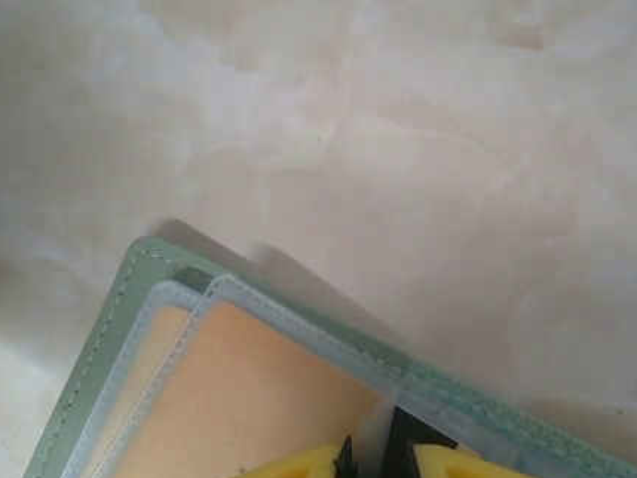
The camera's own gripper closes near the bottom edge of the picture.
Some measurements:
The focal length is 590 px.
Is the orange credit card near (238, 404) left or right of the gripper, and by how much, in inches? left 1.0 in
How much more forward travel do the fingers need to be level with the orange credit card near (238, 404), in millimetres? 18 mm
